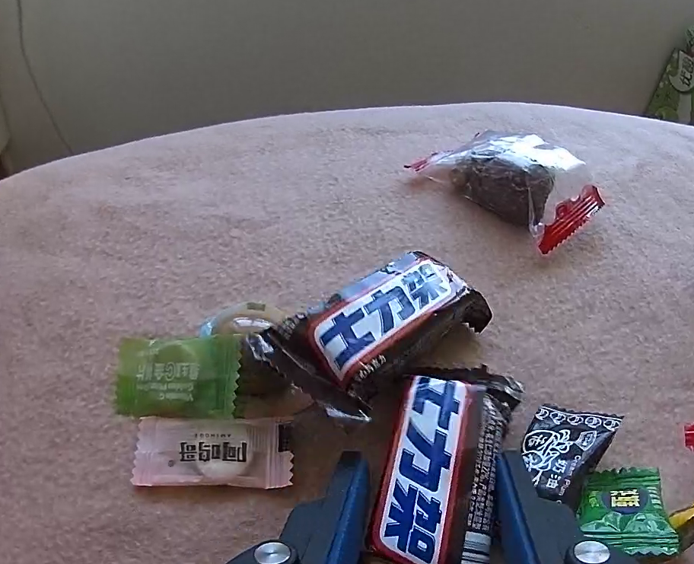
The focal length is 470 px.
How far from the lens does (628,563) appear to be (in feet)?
0.195

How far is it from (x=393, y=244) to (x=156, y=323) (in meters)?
0.097

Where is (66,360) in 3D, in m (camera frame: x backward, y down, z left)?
(-0.146, 0.024, 0.103)

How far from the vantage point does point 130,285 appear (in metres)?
0.171

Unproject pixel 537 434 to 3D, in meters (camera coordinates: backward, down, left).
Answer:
(-0.125, 0.045, -0.056)

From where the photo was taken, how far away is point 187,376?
130mm

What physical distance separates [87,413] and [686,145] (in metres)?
0.417

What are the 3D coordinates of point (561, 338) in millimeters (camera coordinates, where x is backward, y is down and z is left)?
(-158, 20, -78)

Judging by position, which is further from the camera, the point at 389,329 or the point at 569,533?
the point at 389,329

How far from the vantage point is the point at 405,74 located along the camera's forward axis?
2.207 feet

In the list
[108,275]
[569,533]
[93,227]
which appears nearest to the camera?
[569,533]

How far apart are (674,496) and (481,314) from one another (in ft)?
0.302

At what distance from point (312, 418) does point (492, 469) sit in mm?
55

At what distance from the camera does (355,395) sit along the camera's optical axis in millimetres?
119

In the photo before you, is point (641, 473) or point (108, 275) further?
point (108, 275)

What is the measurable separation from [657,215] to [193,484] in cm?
25.7

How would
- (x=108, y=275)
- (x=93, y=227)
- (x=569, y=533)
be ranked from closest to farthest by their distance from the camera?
(x=569, y=533)
(x=108, y=275)
(x=93, y=227)

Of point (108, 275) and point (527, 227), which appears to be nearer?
point (108, 275)

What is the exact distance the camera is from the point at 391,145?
24.5 cm

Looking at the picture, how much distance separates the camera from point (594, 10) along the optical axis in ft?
2.077

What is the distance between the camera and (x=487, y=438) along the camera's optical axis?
11.0cm

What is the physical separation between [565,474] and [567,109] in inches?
11.13

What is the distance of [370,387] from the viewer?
12.1 centimetres
